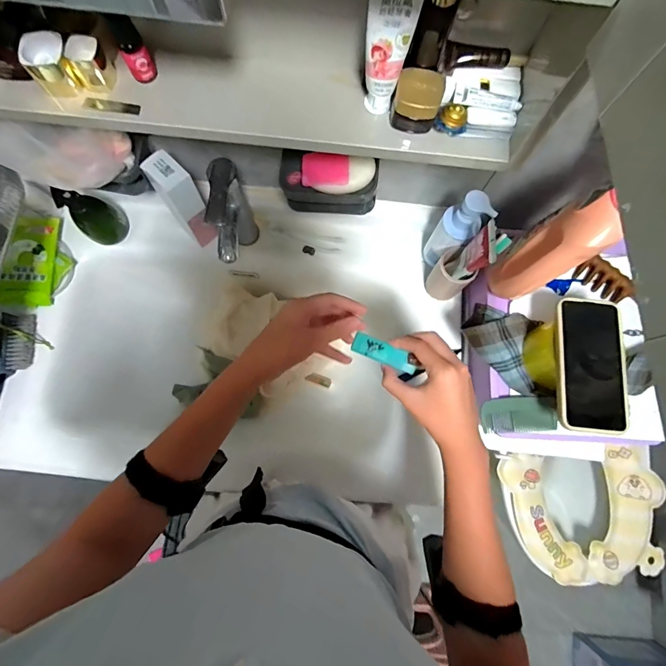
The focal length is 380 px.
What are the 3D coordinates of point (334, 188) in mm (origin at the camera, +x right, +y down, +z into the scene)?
(2, -189, 494)

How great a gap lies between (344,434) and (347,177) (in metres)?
0.42

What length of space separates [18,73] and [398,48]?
1.228 feet

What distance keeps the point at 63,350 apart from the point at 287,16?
608mm

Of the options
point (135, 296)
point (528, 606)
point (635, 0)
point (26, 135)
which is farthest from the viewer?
point (528, 606)

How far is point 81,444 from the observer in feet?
2.12

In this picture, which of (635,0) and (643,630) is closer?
(635,0)

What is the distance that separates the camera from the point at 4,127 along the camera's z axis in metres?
0.43

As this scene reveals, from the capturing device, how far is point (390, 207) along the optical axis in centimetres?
67.4

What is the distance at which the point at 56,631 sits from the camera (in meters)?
0.20

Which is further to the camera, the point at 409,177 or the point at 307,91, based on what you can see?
the point at 409,177

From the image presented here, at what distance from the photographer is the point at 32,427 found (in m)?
0.61

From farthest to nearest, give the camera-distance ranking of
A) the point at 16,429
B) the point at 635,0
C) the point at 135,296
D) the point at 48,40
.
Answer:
the point at 135,296 > the point at 16,429 > the point at 48,40 > the point at 635,0

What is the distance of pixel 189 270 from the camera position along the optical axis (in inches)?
28.89

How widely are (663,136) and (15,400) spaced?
2.708 feet

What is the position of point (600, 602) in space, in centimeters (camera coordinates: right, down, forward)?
(95.2, 96.2, 134.4)

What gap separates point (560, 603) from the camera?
1348 mm

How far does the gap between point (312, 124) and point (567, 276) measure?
0.43m

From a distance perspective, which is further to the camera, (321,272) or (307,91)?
(321,272)

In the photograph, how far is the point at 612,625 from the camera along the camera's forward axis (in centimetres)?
132.6

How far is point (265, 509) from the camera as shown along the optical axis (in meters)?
0.45

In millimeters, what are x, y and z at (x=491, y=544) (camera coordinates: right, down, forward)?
(151, 201, 359)

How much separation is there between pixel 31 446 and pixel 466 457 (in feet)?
2.17
